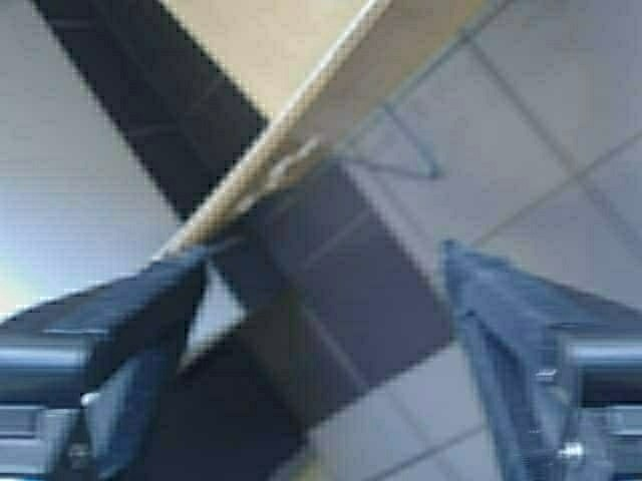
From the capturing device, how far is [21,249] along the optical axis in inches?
37.06

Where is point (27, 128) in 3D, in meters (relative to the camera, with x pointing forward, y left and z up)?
(1.057, 0.524, 0.158)

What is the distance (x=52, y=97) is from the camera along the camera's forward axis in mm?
1134

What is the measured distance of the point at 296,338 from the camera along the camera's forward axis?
135.7 cm

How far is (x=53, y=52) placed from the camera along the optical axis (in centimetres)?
119.7

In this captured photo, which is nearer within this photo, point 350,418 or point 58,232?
point 58,232

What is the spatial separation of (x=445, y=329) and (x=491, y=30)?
1.755 ft

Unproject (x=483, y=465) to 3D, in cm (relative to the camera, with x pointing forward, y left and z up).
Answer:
(124.9, -25.6, -46.2)

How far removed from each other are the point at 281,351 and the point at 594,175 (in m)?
0.74

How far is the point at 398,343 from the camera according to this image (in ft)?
4.14

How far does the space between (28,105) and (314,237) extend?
555 mm

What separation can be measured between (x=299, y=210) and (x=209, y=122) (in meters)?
0.26

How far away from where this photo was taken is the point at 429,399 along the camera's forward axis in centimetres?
126.4

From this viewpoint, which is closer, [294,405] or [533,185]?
[533,185]

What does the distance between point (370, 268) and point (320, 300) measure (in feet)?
0.47

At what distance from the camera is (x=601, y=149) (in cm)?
99.2

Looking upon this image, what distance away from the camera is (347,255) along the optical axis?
4.131ft

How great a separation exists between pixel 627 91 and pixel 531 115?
0.14 metres

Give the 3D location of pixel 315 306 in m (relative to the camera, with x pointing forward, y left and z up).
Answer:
(1.328, 0.069, -0.164)

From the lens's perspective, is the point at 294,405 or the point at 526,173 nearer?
the point at 526,173

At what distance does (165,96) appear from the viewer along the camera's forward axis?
4.438ft
